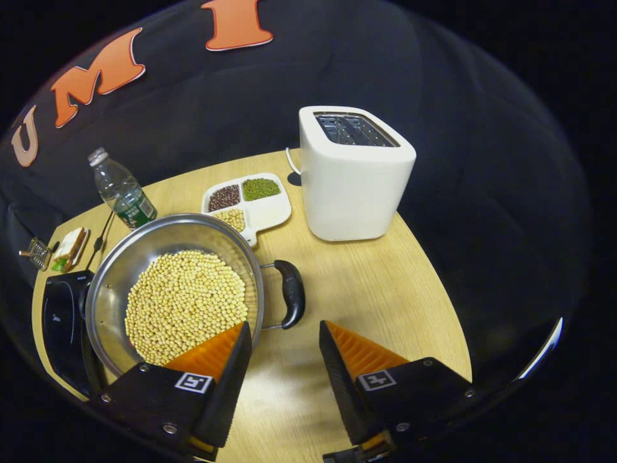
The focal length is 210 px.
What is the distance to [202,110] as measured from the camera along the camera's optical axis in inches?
17.01

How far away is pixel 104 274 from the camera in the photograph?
19.8 cm

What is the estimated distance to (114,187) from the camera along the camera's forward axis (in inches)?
8.01

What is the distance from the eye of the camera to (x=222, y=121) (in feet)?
1.58

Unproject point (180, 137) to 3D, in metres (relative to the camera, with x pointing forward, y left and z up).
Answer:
(0.470, 0.348, 0.318)

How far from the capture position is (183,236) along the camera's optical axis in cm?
27.0

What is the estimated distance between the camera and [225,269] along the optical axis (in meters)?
0.26

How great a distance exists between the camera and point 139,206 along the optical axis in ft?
0.85

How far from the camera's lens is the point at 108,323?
0.17 meters

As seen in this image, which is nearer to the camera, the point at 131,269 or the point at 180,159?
the point at 131,269

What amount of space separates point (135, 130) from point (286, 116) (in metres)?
0.44

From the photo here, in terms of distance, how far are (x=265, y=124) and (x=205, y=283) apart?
0.52 m

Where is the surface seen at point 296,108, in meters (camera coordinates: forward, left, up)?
(0.517, 0.019, 0.401)

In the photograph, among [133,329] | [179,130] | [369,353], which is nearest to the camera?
[369,353]

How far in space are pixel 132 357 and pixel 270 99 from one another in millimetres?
690

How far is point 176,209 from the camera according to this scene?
16.13 inches

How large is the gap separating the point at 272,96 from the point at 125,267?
568mm

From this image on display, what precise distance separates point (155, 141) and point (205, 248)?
46.6cm

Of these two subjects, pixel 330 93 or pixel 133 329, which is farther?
pixel 330 93

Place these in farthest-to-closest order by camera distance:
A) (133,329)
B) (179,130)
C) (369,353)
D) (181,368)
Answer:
(179,130), (133,329), (369,353), (181,368)

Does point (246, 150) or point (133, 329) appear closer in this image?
point (133, 329)

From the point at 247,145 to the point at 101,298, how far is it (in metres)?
0.57

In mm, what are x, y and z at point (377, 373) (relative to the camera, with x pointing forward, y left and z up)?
(66, -32, -66)
